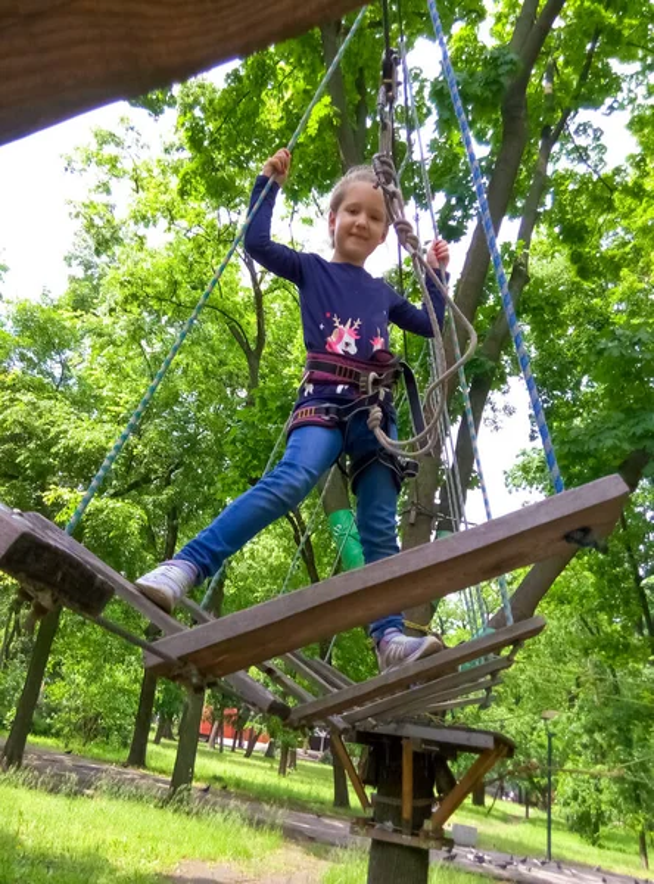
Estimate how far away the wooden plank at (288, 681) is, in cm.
304.1
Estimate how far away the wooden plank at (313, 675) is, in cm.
324.0
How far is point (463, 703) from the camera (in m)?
3.55
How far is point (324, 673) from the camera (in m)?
3.73
